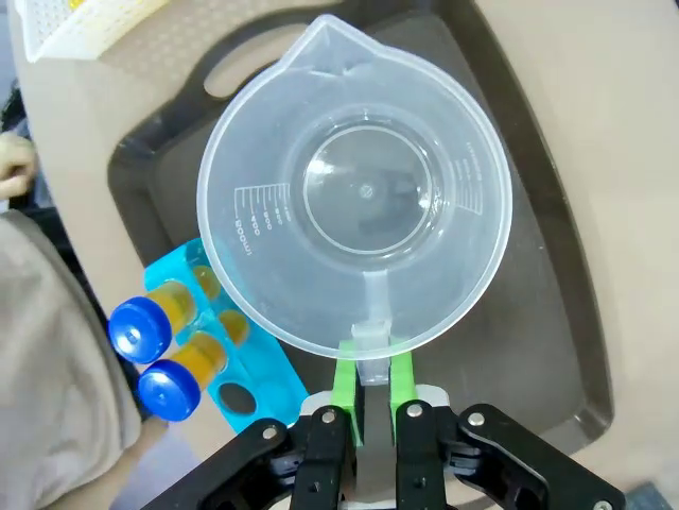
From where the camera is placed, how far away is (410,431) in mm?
95

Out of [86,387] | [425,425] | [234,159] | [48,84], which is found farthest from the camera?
[86,387]

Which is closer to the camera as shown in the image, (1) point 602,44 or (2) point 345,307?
(2) point 345,307

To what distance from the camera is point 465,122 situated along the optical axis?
0.372 ft

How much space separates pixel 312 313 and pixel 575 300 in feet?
0.69

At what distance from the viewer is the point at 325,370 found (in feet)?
0.95

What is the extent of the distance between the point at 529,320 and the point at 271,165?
21.8 centimetres

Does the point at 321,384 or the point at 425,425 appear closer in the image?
the point at 425,425

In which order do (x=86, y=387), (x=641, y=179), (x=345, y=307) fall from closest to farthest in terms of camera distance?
(x=345, y=307) → (x=641, y=179) → (x=86, y=387)

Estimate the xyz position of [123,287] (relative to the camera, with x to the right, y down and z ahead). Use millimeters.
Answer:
(-193, 23, 301)

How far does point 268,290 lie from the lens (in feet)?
0.43

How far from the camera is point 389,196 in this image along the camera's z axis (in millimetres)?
210

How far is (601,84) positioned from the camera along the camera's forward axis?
8.66 inches

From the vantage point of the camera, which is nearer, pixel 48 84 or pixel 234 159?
pixel 234 159

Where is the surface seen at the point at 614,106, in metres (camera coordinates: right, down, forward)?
(0.205, -0.116, 0.222)

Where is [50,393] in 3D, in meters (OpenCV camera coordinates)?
(-0.276, 0.125, 0.273)

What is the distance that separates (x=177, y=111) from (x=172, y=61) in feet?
0.17

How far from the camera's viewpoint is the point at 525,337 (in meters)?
0.27

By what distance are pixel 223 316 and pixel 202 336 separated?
2.0 centimetres

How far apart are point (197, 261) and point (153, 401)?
9.3 centimetres

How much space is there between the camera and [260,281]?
131 mm

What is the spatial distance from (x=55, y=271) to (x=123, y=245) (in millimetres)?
124

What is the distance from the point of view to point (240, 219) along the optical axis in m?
0.13
